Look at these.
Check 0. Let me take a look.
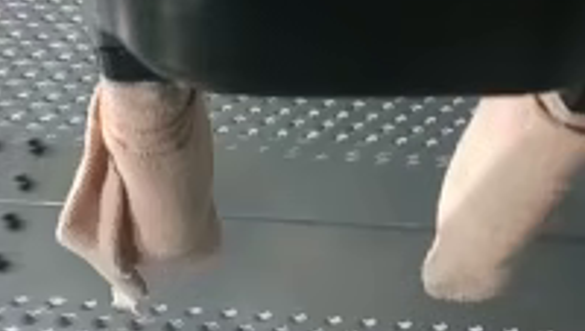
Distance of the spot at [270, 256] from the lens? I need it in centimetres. ~53.3 cm
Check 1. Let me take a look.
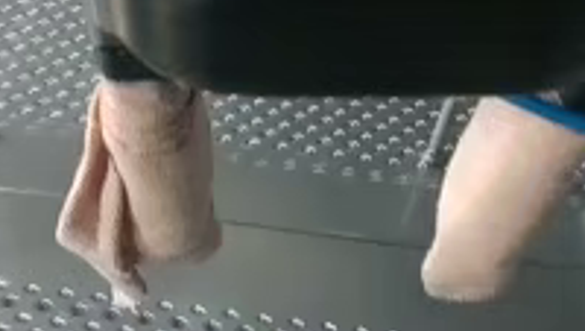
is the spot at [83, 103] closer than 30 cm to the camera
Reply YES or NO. NO
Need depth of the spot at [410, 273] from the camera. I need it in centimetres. ~57.2 cm
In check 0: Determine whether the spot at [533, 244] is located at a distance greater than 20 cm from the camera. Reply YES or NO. YES
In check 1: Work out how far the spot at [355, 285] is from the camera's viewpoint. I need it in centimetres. ~56.0 cm
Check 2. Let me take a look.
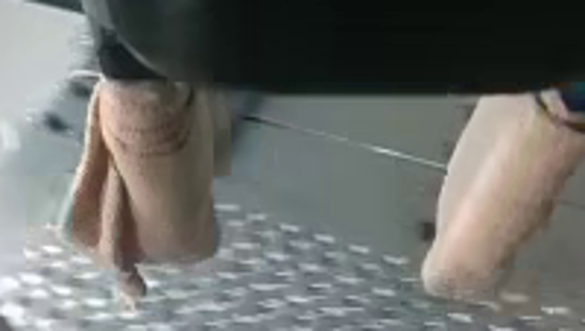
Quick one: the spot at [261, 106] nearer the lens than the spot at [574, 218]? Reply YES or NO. NO
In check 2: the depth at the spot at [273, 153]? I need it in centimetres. ~51.8 cm
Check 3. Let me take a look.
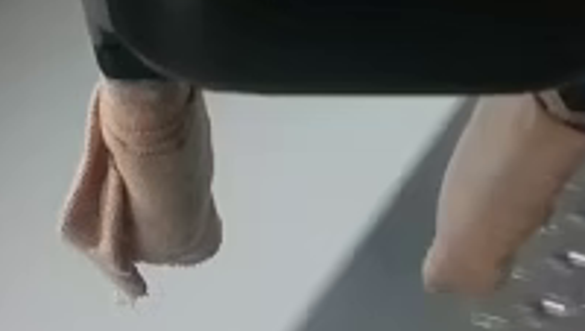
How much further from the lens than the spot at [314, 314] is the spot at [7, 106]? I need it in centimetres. ~121.0 cm
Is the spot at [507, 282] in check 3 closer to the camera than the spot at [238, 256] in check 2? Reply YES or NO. YES
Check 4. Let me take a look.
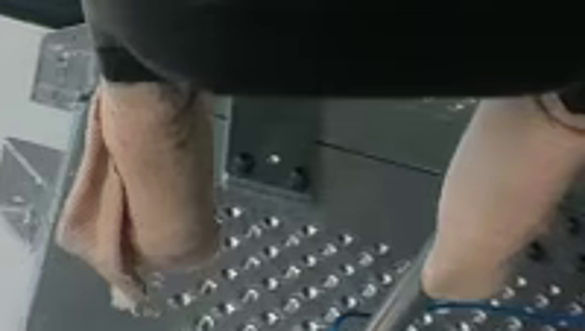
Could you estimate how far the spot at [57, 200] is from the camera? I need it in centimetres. ~41.3 cm
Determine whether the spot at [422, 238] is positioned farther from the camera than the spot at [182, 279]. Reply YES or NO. YES
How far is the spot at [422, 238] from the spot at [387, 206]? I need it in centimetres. ~2.6 cm
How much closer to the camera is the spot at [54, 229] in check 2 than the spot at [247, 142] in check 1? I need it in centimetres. 13.1 cm
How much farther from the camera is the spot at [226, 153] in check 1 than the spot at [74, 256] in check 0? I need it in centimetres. 8.9 cm
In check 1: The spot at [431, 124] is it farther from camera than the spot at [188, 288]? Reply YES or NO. YES
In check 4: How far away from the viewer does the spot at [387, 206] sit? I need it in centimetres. ~48.7 cm
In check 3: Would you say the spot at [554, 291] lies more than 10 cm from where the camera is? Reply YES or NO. YES
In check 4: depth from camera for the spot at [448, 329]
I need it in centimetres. ~43.6 cm
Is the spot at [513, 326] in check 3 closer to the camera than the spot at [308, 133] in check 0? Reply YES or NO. YES
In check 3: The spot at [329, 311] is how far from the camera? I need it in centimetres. ~26.1 cm
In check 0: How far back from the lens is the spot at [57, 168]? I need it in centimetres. ~57.2 cm
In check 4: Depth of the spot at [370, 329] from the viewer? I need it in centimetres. ~28.8 cm
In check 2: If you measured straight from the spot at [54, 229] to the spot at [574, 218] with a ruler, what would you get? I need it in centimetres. ~28.3 cm
